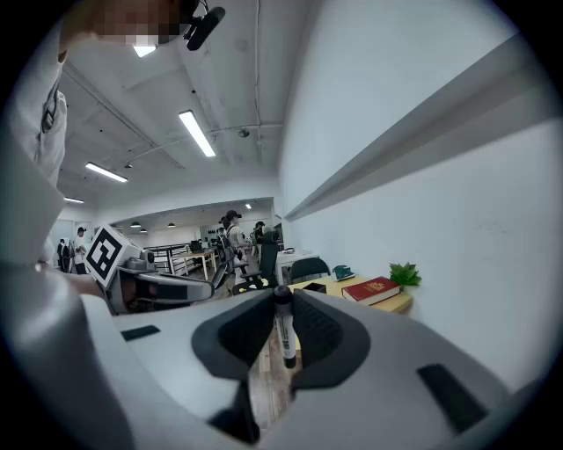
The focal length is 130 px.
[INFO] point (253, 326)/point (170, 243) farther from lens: Point (170, 243).
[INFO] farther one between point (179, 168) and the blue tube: No blue tube visible.
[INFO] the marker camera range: 0.11 m.
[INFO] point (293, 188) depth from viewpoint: 2.09 m.
